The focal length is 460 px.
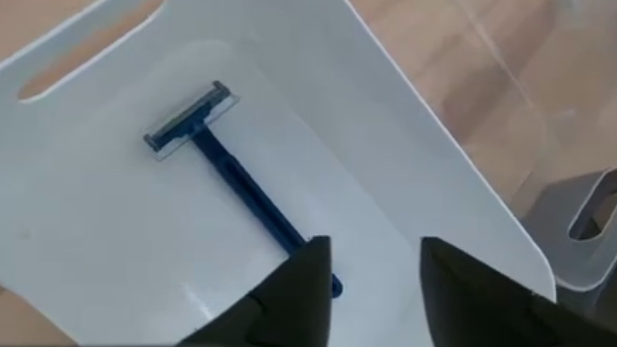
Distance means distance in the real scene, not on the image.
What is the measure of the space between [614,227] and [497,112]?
10.2cm

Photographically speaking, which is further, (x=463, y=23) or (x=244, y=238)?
(x=463, y=23)

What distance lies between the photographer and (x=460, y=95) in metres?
0.276

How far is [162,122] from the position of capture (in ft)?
0.677

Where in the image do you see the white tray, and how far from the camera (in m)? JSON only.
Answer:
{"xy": [303, 7], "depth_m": 0.174}

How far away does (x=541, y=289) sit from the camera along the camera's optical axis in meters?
0.187

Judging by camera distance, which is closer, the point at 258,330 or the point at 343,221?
the point at 258,330

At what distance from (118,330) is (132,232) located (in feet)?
0.133

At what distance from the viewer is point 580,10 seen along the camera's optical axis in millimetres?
326

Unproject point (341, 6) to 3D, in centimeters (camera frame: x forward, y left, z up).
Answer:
(15.9, -1.2, 5.8)

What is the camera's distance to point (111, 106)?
0.653ft

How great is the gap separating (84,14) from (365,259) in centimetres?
16.7

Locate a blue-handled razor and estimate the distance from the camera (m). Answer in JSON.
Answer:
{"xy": [239, 184], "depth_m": 0.211}

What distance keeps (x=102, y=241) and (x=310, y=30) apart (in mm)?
121

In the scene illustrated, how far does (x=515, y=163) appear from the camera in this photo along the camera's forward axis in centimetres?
28.8

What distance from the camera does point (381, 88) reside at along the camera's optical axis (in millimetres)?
176

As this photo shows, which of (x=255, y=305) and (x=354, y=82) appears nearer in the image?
(x=255, y=305)

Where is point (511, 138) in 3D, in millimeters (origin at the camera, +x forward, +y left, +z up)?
(289, -131, 23)

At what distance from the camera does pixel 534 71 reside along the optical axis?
0.302m
